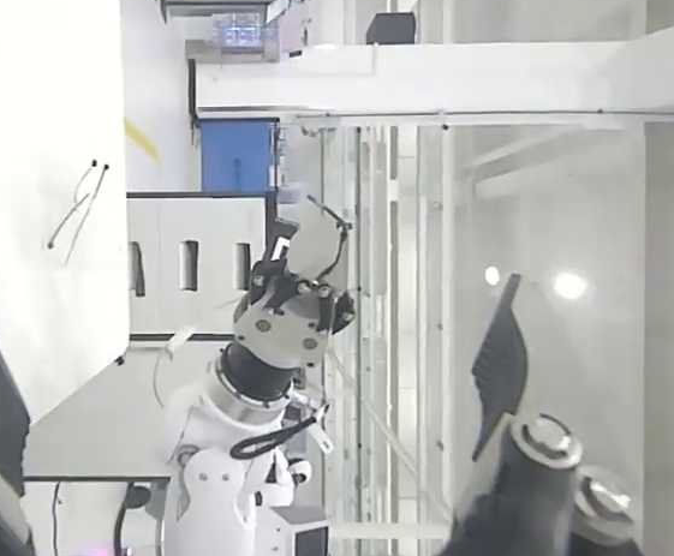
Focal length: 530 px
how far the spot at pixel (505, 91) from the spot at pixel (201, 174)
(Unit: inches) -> 76.5 in.
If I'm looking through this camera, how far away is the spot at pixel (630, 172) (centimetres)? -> 355.9 cm.
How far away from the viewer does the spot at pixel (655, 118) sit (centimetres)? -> 332.4 cm.
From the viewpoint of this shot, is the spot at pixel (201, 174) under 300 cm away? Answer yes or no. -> No.
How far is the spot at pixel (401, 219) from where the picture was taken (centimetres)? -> 481.8 cm.
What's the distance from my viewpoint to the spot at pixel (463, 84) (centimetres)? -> 324.2 cm.
